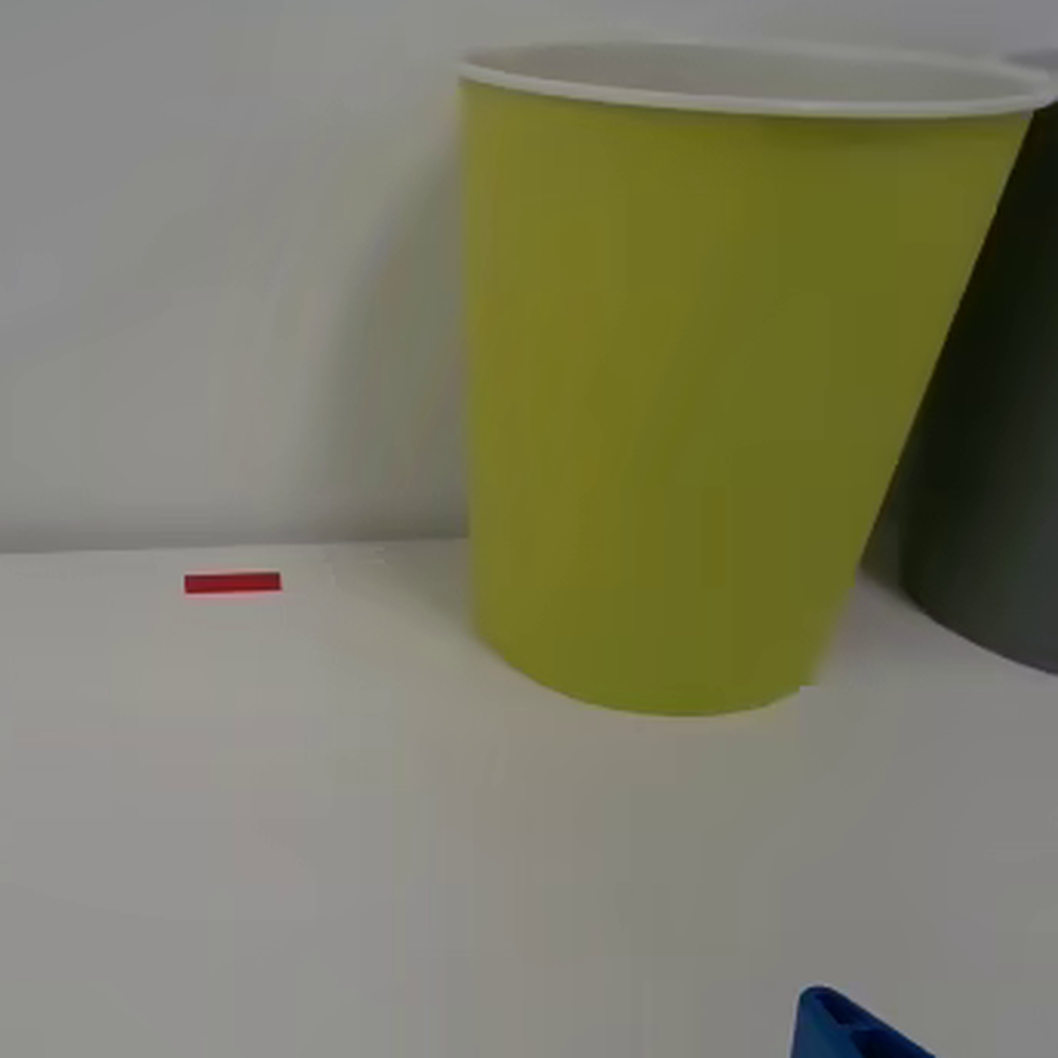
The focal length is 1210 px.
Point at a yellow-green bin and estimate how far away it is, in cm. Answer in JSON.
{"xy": [696, 349], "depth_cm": 39.8}
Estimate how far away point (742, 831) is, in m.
0.43
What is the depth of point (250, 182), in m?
0.53
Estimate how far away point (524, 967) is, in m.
0.37
